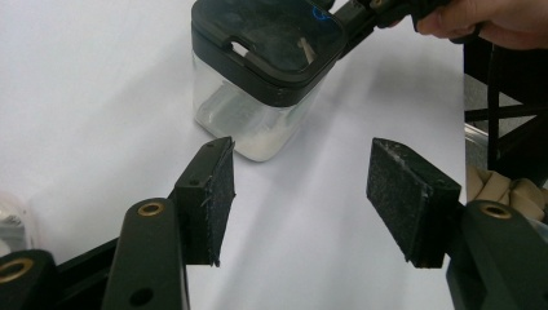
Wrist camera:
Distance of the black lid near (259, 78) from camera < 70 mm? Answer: no
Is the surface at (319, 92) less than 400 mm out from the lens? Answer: yes
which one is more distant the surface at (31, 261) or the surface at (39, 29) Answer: the surface at (39, 29)
